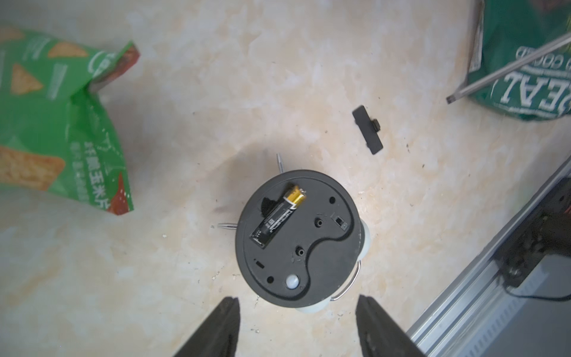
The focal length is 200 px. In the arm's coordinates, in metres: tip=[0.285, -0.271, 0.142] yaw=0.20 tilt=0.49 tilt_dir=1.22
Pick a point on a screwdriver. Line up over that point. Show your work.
Screwdriver: pixel (506, 69)
Spot straight below the gripper: (267, 247)
Offset right in the image ≈ 0.302 m
Offset up in the image ≈ 0.179 m
Image right, in the arm's axes = (cos(yaw), sin(yaw)) = (cos(0.20), sin(0.20)) = (0.980, 0.199)
Image up, in the arm's axes = (-sin(yaw), cos(yaw)) = (-0.199, 0.980)
Move = offset right · image right + offset up · image up = 0.302 · (0.980, 0.199) + 0.179 · (-0.199, 0.980) = (0.260, 0.236) m
Goal = tip + move = (0.285, -0.271) + (0.260, 0.236) = (0.545, -0.035) m
Length of the move = √(0.260² + 0.236²) = 0.351 m
Lined up before moving (within 0.02 m)? 0.351 ≥ 0.02, so no
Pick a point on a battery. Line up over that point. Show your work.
Battery: pixel (276, 218)
Spot straight below the gripper: (267, 247)
Offset right in the image ≈ 0.008 m
Offset up in the image ≈ 0.023 m
Image right, in the arm's axes = (cos(yaw), sin(yaw)) = (cos(0.20), sin(0.20)) = (0.980, 0.199)
Image up, in the arm's axes = (-sin(yaw), cos(yaw)) = (-0.199, 0.980)
Move = offset right · image right + offset up · image up = 0.008 · (0.980, 0.199) + 0.023 · (-0.199, 0.980) = (0.003, 0.024) m
Goal = tip + move = (0.285, -0.271) + (0.003, 0.024) = (0.288, -0.247) m
Length of the move = √(0.003² + 0.024²) = 0.024 m
Lined up before moving (within 0.02 m)? 0.024 ≥ 0.02, so no
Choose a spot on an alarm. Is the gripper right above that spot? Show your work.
Alarm: pixel (309, 247)
Spot straight below the gripper: (267, 247)
Offset right in the image ≈ 0.038 m
Offset up in the image ≈ -0.004 m
Image right, in the arm's axes = (cos(yaw), sin(yaw)) = (cos(0.20), sin(0.20)) = (0.980, 0.199)
Image up, in the arm's axes = (-sin(yaw), cos(yaw)) = (-0.199, 0.980)
Move = offset right · image right + offset up · image up = 0.038 · (0.980, 0.199) + (-0.004) · (-0.199, 0.980) = (0.038, 0.004) m
Goal = tip + move = (0.285, -0.271) + (0.038, 0.004) = (0.323, -0.267) m
Length of the move = √(0.038² + 0.004²) = 0.038 m
Lined up (within 0.02 m)? 0.038 ≥ 0.02, so no
